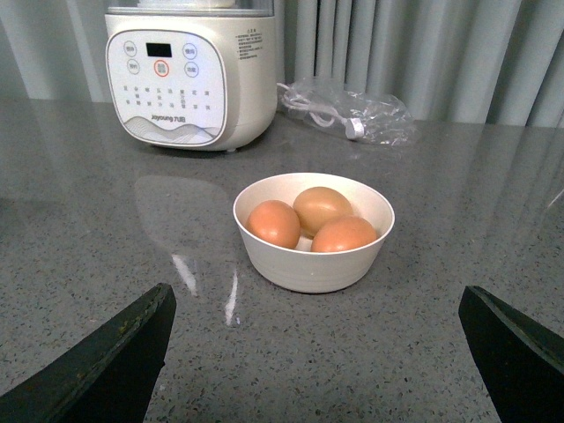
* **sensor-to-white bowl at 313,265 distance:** 222 millimetres
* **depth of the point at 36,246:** 293 millimetres
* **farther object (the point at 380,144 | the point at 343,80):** The point at 343,80
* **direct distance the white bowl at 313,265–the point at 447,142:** 427 millimetres
